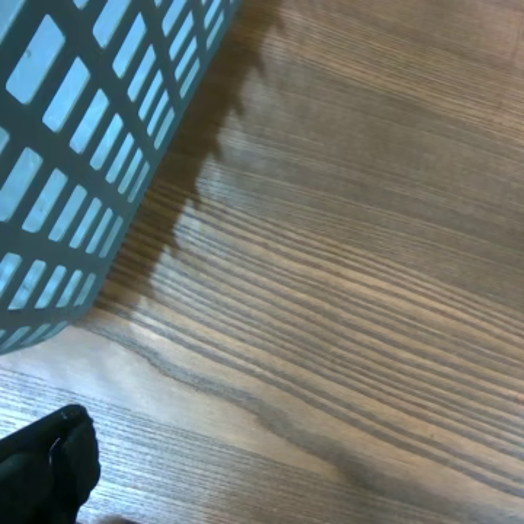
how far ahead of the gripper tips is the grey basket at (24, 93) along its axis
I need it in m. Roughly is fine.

About 0.09m, forward only.

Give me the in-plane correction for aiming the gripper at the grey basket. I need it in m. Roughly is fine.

Shift it 0.10m left and 0.06m up.

